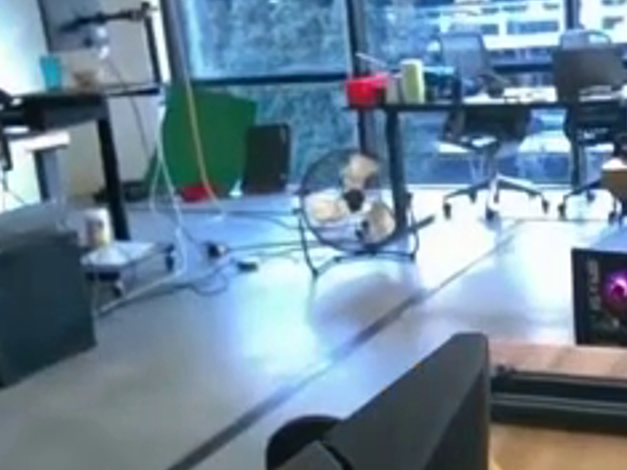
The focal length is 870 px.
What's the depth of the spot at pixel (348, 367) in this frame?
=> I'd say 3239 millimetres.
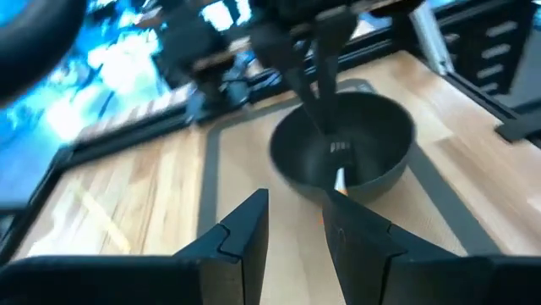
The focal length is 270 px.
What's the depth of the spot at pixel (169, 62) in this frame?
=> I'd say 188 millimetres.
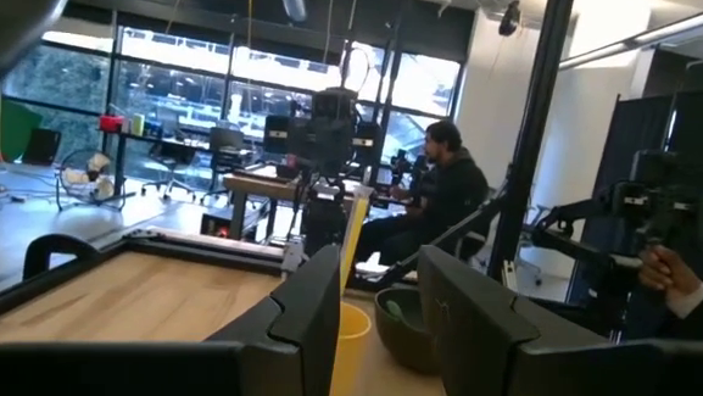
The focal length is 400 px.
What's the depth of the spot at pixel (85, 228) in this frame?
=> I'd say 3264 millimetres.
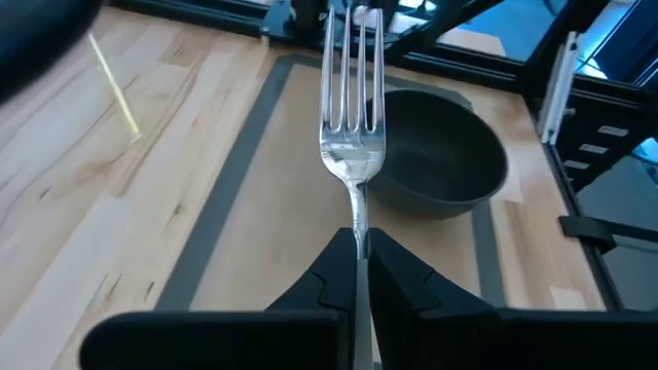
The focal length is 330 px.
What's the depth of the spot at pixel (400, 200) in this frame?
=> I'd say 302 millimetres.
